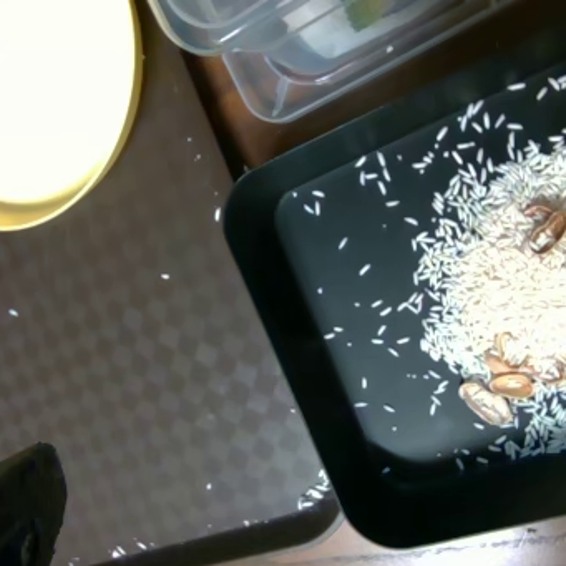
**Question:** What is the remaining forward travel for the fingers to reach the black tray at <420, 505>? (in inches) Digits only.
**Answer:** 5.2

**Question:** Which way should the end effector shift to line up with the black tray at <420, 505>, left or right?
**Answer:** right

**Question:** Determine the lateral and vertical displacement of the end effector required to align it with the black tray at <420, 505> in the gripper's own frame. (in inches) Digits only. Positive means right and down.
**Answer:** (1.9, 5.5)

